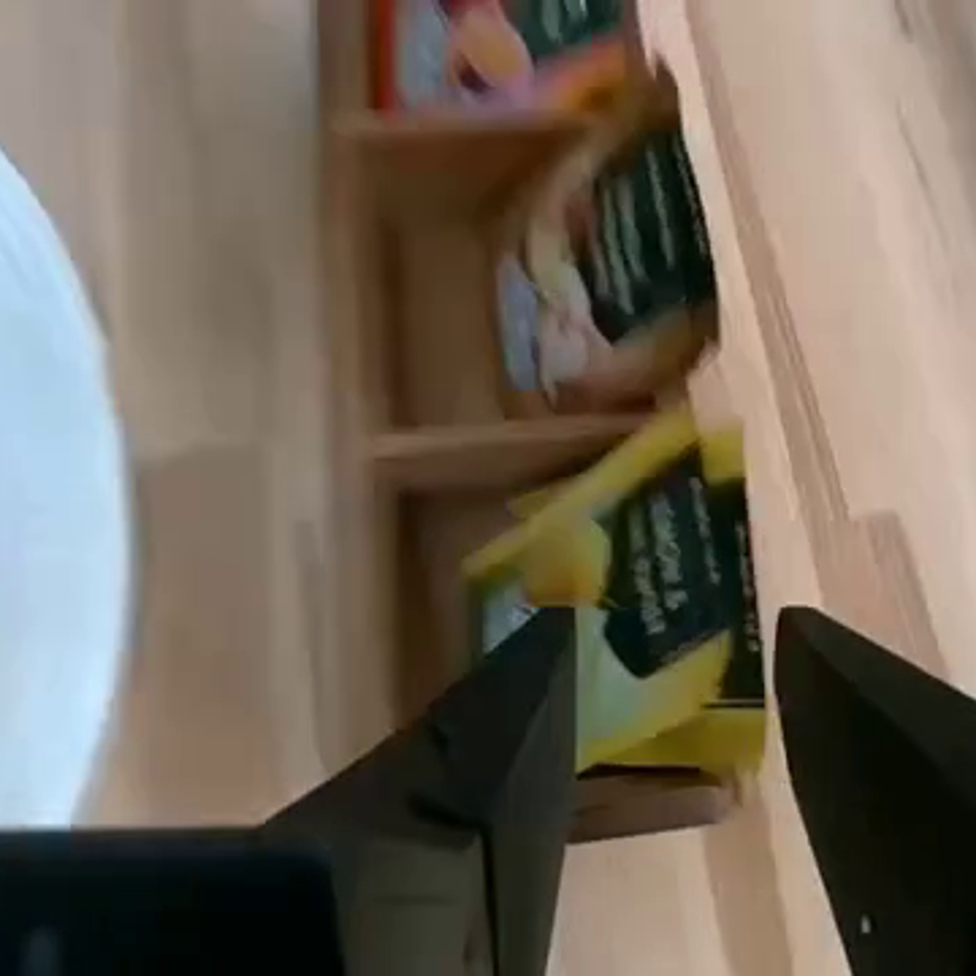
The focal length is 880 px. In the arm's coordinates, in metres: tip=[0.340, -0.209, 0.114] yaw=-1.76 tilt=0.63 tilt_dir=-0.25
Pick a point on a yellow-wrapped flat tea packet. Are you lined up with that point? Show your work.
Yellow-wrapped flat tea packet: pixel (657, 586)
Where the gripper would land if lowered straight down: (652, 670)
Gap right in the image ≈ 0.001 m
Gap up in the image ≈ 0.015 m
Image right, in the arm's axes = (cos(yaw), sin(yaw)) = (cos(-1.76), sin(-1.76)) = (-0.188, -0.982)
Image up, in the arm's axes = (-sin(yaw), cos(yaw)) = (0.982, -0.188)
Move = gap right × image right + gap up × image up = 0.001 × (-0.188, -0.982) + 0.015 × (0.982, -0.188) = (0.015, -0.004) m
Goal = tip + move = (0.340, -0.209) + (0.015, -0.004) = (0.355, -0.213) m
Distance to move = √(0.015² + (-0.004)²) = 0.016 m
Lined up (within 0.02 m)? 0.016 < 0.02, so yes
